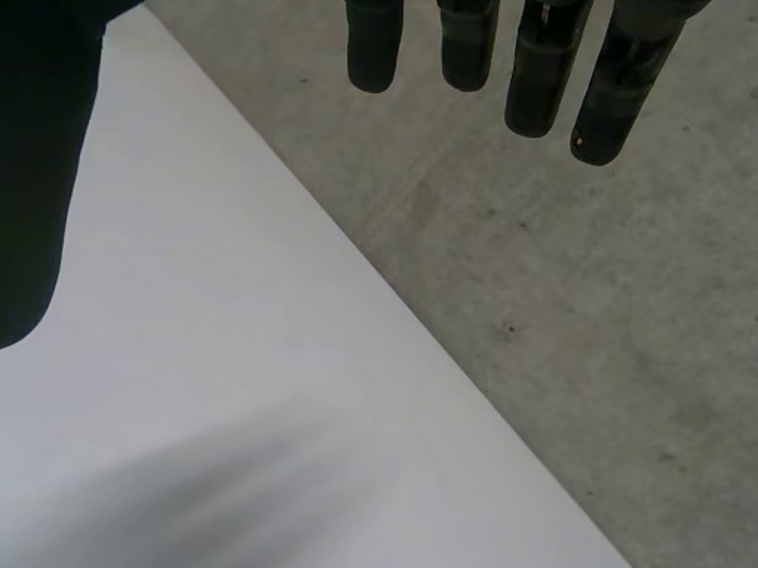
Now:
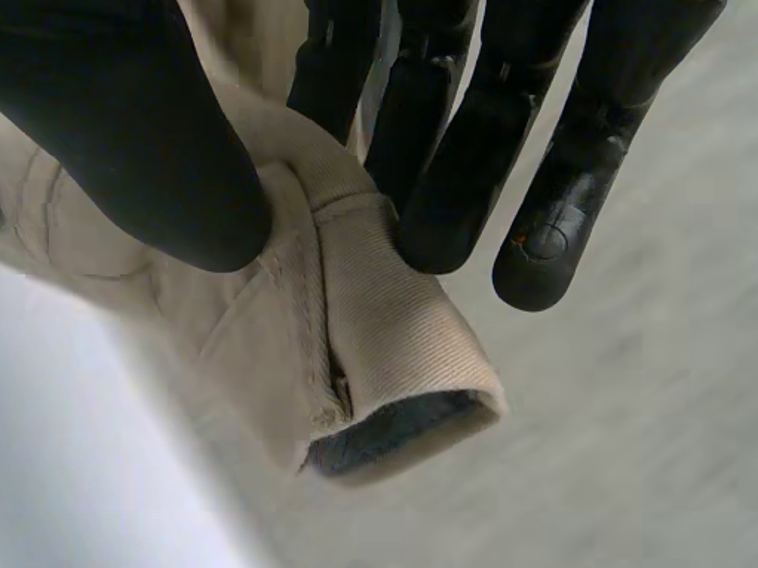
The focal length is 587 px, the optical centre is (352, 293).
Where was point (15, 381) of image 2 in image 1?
[236, 207]
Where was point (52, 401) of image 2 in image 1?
[264, 219]
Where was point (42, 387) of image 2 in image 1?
[254, 210]
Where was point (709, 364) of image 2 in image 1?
out of view
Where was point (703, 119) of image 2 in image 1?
out of view
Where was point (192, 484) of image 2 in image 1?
[375, 274]
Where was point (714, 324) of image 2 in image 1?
out of view
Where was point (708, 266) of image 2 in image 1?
out of view
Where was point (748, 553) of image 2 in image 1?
out of view
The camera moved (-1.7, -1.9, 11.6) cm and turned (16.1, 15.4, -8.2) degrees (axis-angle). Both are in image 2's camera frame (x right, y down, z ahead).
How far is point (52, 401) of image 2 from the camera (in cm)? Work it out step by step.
Same point in image 1: (264, 219)
Lens distortion: small
Without the rotation = (264, 219) rotated by (-16.1, -15.4, 8.2) degrees = (91, 361)
Shift in y = 361 - 401 = -40 px
Pixels from centre = 361 - 293 = 68 px
Depth = (focal length × move down - pixels from centre × move ahead) / shift = (587 × (-1.9) - 68 × 11.6) / (-40) = (-1115.3 - 788.8) / (-40) = -1904.1 / (-40) = 47.6 cm
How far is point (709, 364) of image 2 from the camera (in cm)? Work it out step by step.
Same point in image 1: out of view, so can't triangulate
Depth ≈ 50.1 cm
